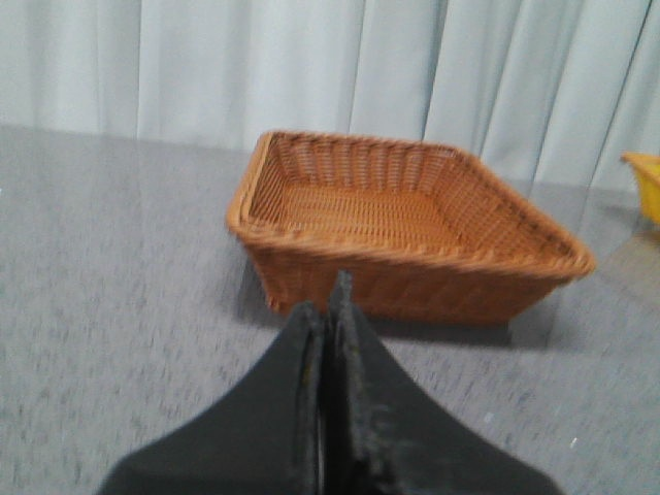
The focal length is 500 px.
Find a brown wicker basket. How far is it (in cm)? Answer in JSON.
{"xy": [309, 259], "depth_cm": 29.9}
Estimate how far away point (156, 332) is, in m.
0.309
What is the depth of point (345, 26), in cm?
70.7
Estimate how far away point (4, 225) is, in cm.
43.2
